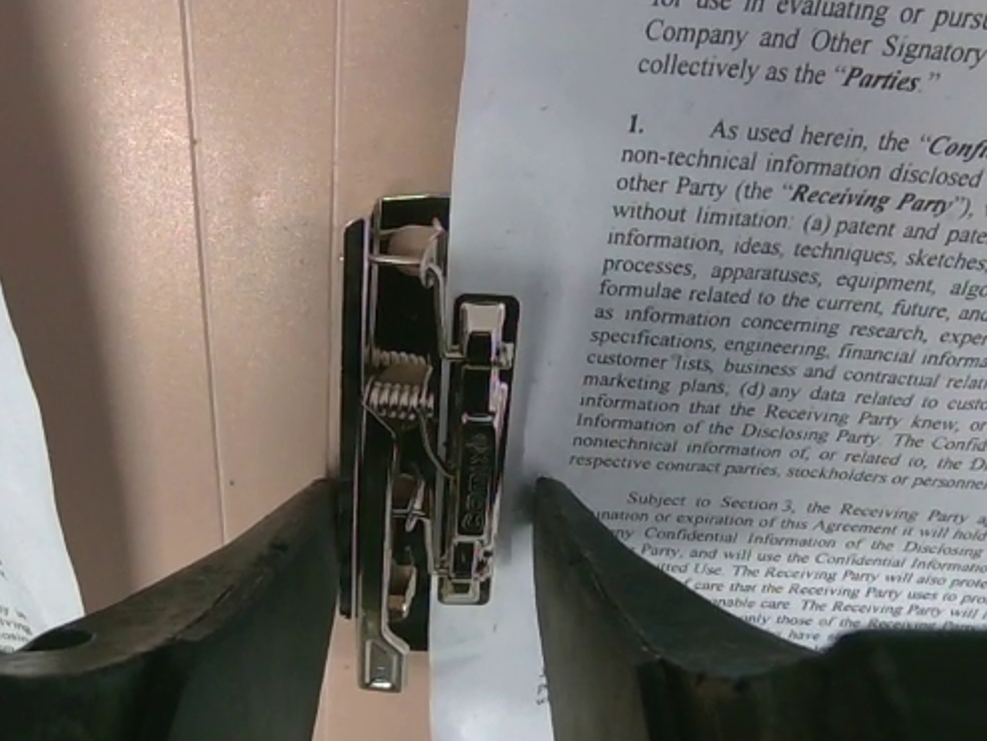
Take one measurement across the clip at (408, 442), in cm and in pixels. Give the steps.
True span ≈ 2.9 cm
Edge pixels: (341, 440), (503, 447)
Span in the image = √((503 − 341)² + (447 − 440)²) = 162 px
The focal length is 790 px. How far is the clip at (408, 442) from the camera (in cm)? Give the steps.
Distance = focal length × true span ÷ span in the image = 790 × 2.9 ÷ 162 = 14.1 cm
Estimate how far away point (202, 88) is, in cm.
11.1
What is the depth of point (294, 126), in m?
0.114
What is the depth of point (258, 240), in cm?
12.3
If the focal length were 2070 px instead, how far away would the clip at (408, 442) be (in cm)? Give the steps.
Distance = focal length × true span ÷ span in the image = 2070 × 2.9 ÷ 162 = 37.1 cm
